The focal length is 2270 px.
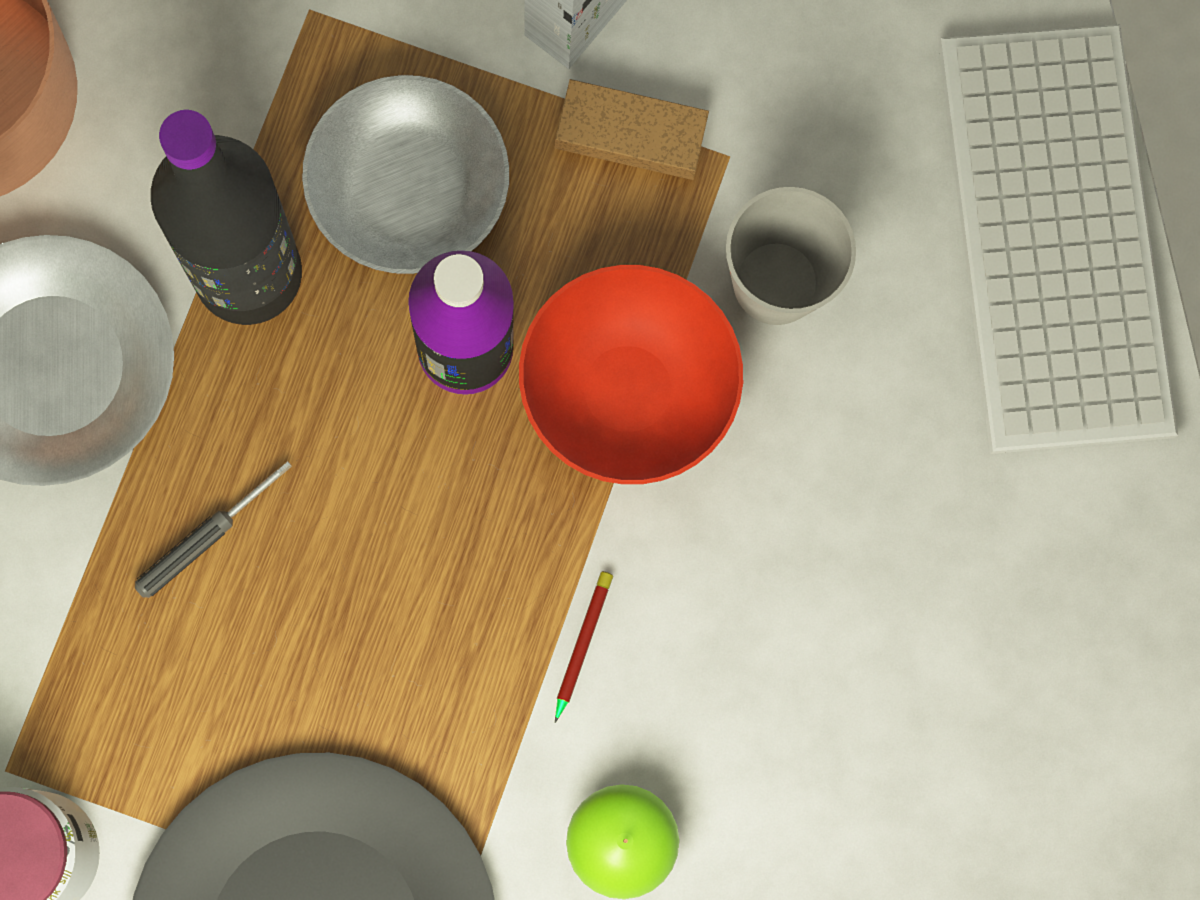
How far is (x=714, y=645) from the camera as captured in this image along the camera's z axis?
1.55m

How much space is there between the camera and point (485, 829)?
151.8 centimetres

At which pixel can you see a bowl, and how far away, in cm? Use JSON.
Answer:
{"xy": [631, 374], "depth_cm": 157.3}

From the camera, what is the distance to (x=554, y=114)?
1.61m

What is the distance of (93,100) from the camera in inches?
62.99

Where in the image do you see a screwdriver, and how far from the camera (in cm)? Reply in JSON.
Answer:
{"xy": [197, 542], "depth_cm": 153.0}

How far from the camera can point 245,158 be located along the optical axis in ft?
4.52

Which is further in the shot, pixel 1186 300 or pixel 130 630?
pixel 1186 300

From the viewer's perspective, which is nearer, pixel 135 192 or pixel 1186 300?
pixel 135 192

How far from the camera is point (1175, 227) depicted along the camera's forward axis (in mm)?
2405

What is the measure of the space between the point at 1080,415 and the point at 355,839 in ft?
1.88

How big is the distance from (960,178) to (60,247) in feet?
2.06

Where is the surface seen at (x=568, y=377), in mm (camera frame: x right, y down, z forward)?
(-22, -50, 1569)

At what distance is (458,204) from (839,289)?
28.0 centimetres

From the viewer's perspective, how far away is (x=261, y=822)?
1505 millimetres

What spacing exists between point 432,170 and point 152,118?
7.92 inches

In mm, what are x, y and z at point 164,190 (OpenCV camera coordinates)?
(-262, -156, 1368)

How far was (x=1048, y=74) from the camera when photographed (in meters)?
1.61
